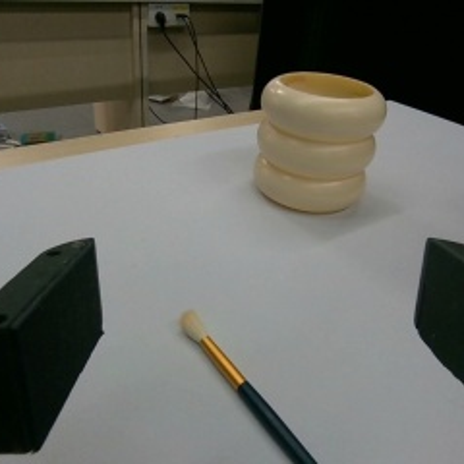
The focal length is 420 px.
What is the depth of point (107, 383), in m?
0.211
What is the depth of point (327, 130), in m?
0.320
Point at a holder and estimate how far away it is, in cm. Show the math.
Pixel: (319, 142)
Endpoints: (257, 136), (374, 149)
Apparent size = sqrt((374 - 257)^2 + (149 - 136)^2) = 118 px
Actual size: about 9.8 cm
Depth = focal length * actual size / apparent size = 420 * 9.8 / 118 = 34.9 cm
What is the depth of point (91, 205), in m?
0.353
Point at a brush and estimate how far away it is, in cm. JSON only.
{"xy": [242, 385], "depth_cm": 21.0}
